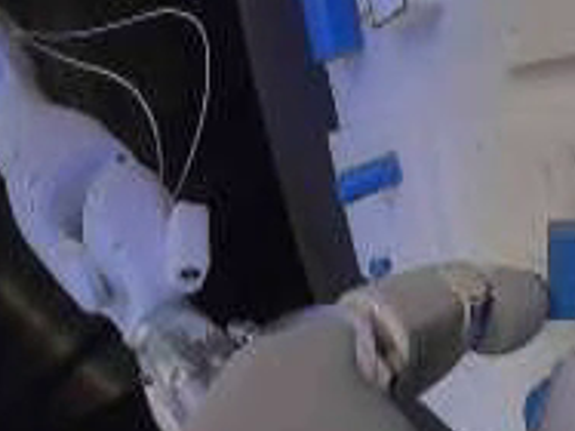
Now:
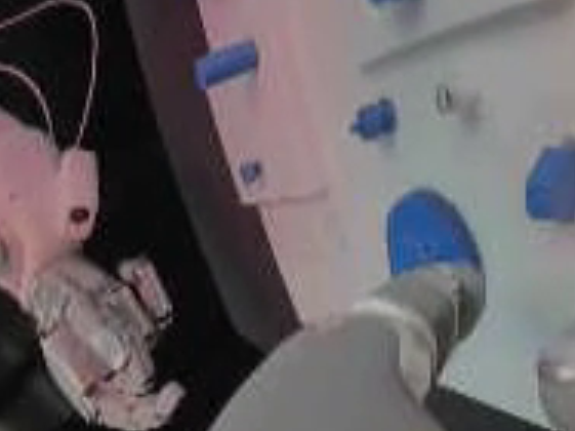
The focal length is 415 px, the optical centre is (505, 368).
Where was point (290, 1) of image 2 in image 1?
[443, 137]
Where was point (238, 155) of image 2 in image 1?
[366, 246]
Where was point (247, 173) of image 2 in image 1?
[375, 268]
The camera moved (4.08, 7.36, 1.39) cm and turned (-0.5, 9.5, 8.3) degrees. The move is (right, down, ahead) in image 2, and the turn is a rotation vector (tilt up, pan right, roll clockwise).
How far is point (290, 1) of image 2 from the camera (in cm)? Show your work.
Same point in image 1: (443, 137)
Lens distortion: too large to triangulate
Depth ~ 17.8 cm
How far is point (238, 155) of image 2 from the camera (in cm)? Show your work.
Same point in image 1: (366, 246)
Lens distortion: too large to triangulate
Depth ~ 28.5 cm
